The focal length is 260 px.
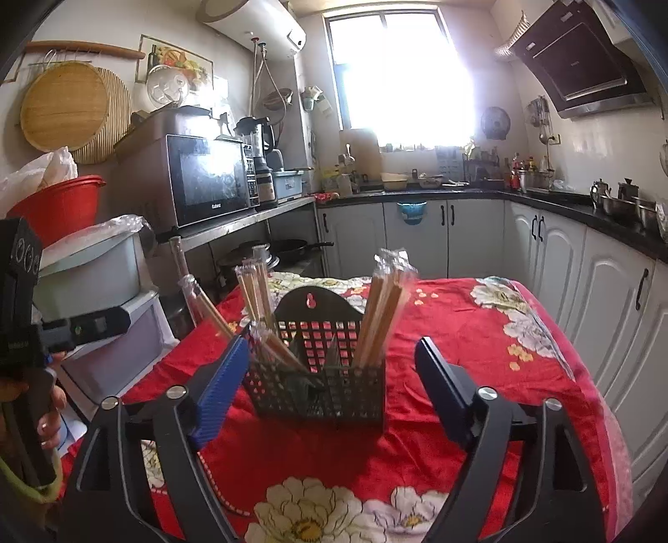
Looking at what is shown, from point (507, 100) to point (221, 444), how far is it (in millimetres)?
2649

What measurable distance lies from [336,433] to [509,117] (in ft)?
8.03

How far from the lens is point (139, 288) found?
0.49 metres

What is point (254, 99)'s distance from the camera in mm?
1433

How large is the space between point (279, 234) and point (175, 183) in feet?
3.90

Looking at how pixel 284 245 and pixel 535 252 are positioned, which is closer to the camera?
pixel 535 252

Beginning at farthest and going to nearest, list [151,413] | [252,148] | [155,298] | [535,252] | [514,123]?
[514,123], [535,252], [252,148], [155,298], [151,413]

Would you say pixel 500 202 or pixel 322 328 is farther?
pixel 500 202

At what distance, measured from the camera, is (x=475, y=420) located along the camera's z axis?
6.4 centimetres

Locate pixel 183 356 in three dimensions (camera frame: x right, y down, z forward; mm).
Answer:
(-300, 166, 438)

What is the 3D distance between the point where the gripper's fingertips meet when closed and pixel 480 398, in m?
0.08

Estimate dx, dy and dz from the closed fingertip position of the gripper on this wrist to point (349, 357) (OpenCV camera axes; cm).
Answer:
(2.2, 6.9, 18.5)

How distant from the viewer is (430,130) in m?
1.79

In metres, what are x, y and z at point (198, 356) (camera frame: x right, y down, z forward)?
(-0.262, 0.161, 0.439)

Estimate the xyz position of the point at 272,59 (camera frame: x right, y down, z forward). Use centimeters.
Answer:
(-45.1, -162.5, 139.0)

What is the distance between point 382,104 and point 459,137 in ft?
2.35

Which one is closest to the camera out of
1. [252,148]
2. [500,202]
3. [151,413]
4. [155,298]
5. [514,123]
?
[151,413]

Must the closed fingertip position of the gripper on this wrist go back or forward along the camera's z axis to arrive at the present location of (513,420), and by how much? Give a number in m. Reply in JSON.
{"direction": "back", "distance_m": 0.072}

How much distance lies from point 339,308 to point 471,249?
4.988 ft

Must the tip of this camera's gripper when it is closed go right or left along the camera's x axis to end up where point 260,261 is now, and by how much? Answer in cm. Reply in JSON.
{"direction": "left", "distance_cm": 8.9}

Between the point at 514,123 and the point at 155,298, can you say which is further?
the point at 514,123

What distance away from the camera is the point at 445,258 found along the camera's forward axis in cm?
156.4

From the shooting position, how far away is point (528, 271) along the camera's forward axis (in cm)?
112.7

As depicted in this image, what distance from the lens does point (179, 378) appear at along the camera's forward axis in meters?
0.37

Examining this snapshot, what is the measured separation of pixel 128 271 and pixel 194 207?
268 mm

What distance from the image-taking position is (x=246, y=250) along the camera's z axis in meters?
1.07

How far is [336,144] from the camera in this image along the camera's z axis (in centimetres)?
194.6
